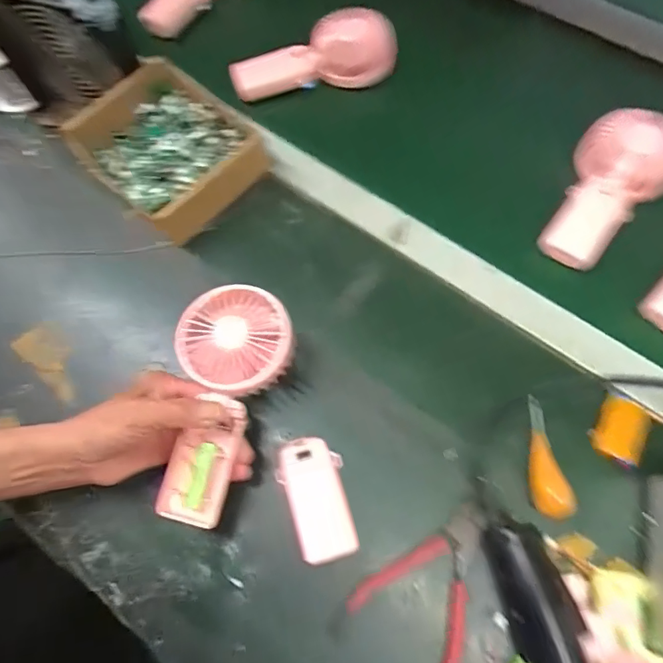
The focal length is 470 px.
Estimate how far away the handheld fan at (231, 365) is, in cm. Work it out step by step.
Opposite edges: (261, 288), (158, 515)
Physical size parallel to the image plane ≈ 19.7 cm
Size in pixels = √((261 − 158)² + (515 − 288)²) = 249 px
Distance from the camera = focal length × physical size ÷ size in pixels = 470 × 19.7 ÷ 249 = 37.2 cm
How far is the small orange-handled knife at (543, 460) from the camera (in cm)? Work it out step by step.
Opposite edges: (527, 398), (572, 515)
Physical size parallel to the image plane ≈ 10.5 cm
Size in pixels = √((572 − 527)² + (515 − 398)²) = 125 px
Distance from the camera = focal length × physical size ÷ size in pixels = 470 × 10.5 ÷ 125 = 39.5 cm
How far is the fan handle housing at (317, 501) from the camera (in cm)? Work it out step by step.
Opposite edges: (300, 438), (335, 560)
Physical size parallel to the image plane ≈ 10.6 cm
Size in pixels = √((335 − 300)² + (560 − 438)²) = 127 px
Distance from the camera = focal length × physical size ÷ size in pixels = 470 × 10.6 ÷ 127 = 39.2 cm
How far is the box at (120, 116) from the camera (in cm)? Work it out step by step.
Opposite edges: (109, 89), (227, 208)
Physical size parallel to the image plane ≈ 18.0 cm
Size in pixels = √((227 − 109)² + (208 − 89)²) = 168 px
Distance from the camera = focal length × physical size ÷ size in pixels = 470 × 18.0 ÷ 168 = 50.4 cm
